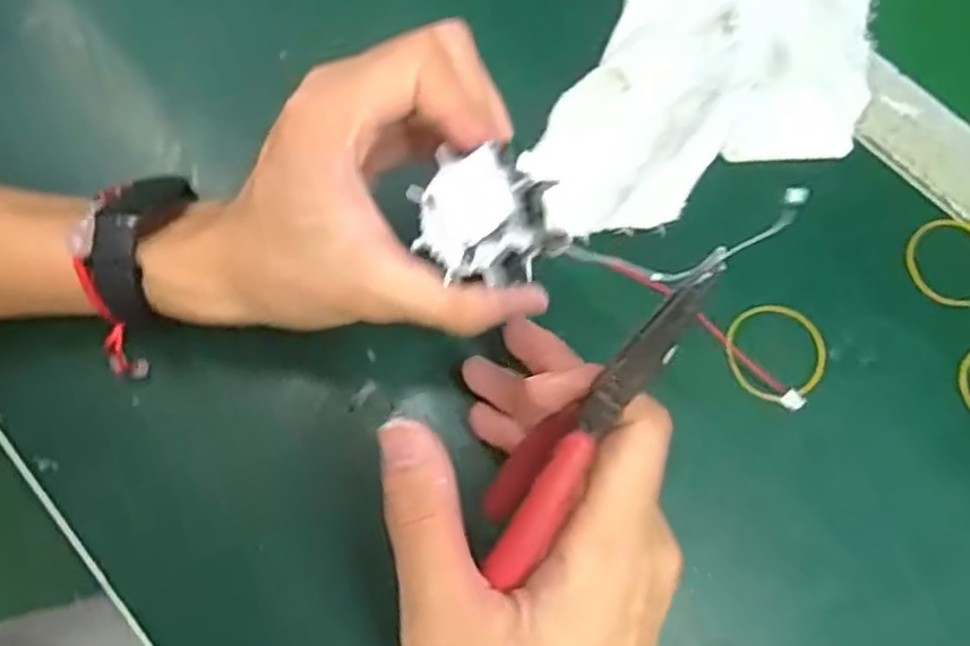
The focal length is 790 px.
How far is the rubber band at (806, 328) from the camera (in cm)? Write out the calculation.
Edges: (783, 304), (784, 410)
Real size: about 4.2 cm
Size in the image = sqrt((784 - 783)^2 + (410 - 304)^2) = 106 px
Depth = focal length * real size / size in the image = 790 * 4.2 / 106 = 31.3 cm
